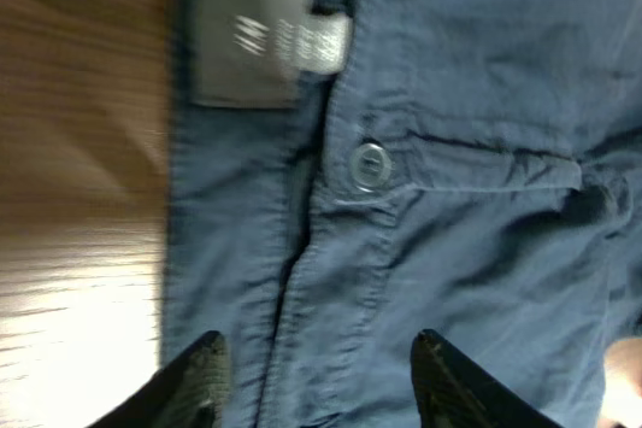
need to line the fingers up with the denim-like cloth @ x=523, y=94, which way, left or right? It's right for the denim-like cloth @ x=523, y=94.
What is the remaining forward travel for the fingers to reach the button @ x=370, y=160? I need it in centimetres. 7.7 centimetres forward.
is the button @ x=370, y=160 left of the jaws nope
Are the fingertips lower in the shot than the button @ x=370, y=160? Yep.
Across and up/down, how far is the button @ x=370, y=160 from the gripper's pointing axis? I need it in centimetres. The gripper should go 2.0 centimetres right and 2.2 centimetres up.
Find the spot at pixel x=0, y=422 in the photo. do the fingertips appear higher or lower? The fingertips are higher in the photo.
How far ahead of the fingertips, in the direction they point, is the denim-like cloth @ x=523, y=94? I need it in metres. 0.140 metres ahead.
